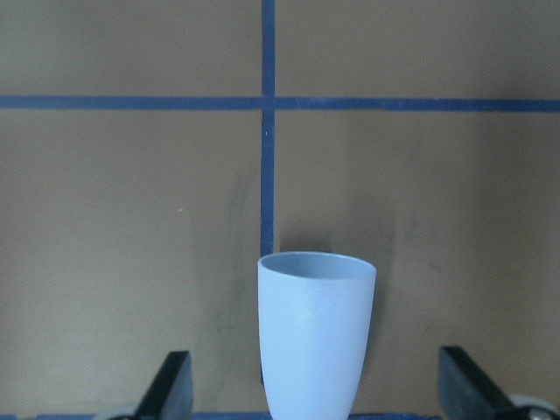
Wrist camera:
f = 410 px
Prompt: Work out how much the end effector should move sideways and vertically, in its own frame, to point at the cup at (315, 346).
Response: 0.8 centimeters right, then 3.1 centimeters down

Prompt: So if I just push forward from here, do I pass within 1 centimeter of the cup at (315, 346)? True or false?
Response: False

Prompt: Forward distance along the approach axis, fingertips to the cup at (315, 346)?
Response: 8.0 centimeters

